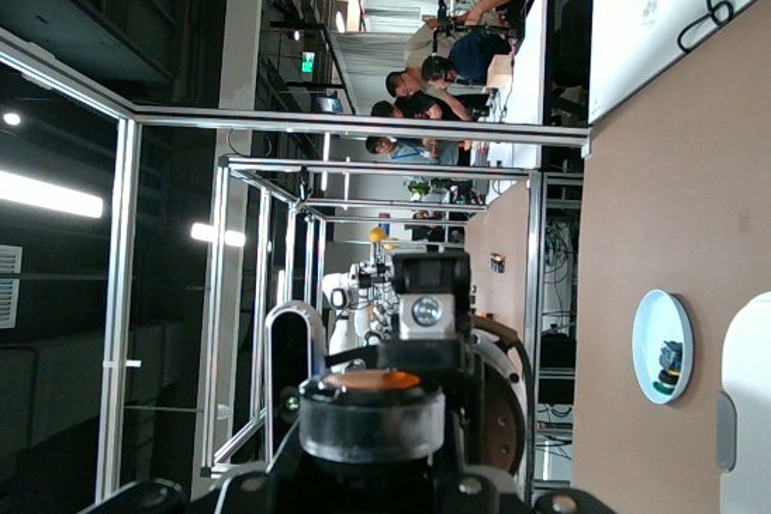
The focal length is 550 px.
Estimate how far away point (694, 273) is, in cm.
81.8
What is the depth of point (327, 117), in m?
1.402
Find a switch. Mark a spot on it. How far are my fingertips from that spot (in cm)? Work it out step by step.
Where the fingertips would meet: pixel (381, 444), depth ~ 16.4 cm
Switch: pixel (372, 441), depth ~ 12.2 cm
Forward = object depth - fingertip depth = 12.2 - 16.4 = -4.2 cm
Right of the fingertips ~ 0.1 cm
Down from the fingertips ~ -1.6 cm
Total distance = sqrt(forward**2 + right**2 + down**2) = sqrt((-4.2)**2 + 0.1**2 + (-1.6)**2) = 4.5 cm
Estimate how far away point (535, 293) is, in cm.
200.4
